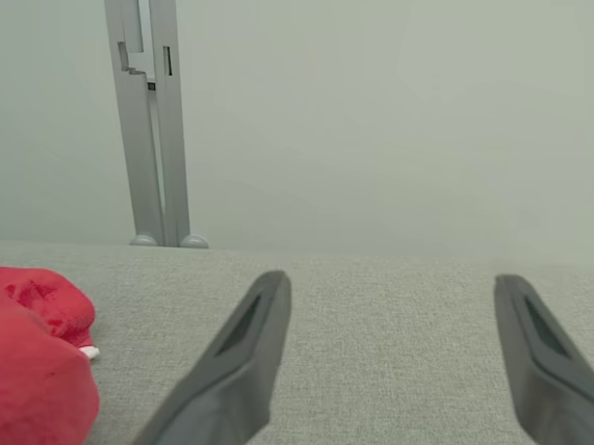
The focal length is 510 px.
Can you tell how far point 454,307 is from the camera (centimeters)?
38.9 centimeters.
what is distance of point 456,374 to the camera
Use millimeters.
It's roughly 312 millimeters from the lens.
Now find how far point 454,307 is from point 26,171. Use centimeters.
61.5 centimeters or so.
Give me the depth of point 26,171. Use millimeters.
The camera is 746 millimeters from point 26,171.
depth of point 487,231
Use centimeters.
Around 77.5 centimeters.
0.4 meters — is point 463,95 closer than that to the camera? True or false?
False
